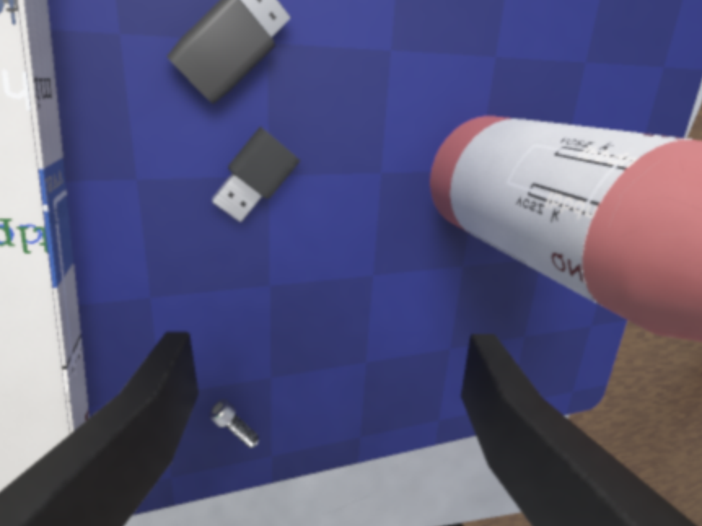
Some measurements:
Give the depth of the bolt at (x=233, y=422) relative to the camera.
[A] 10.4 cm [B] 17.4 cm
B
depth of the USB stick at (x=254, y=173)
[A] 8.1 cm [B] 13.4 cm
B
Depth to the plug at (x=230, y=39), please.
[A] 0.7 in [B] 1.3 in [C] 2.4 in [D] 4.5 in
D
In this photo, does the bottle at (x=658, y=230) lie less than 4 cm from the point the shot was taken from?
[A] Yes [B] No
B
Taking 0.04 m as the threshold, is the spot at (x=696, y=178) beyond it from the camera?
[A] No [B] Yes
B
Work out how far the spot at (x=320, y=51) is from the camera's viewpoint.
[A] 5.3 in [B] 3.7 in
A
